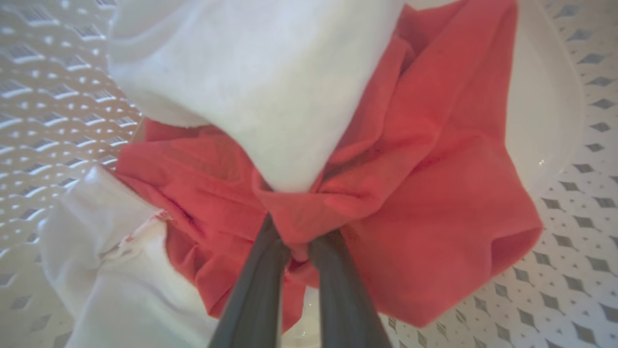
Query: The surface at (44, 119) is how far from the camera, in cm? Digits only.
Result: 7.9
Query: I want to know how far the surface at (44, 119) is from the surface at (84, 133). In cm, please. Digits only.
Result: 1.9
Query: Is the surface at (66, 335) less than 27 centimeters away from where the picture was taken? (yes/no)
Result: yes
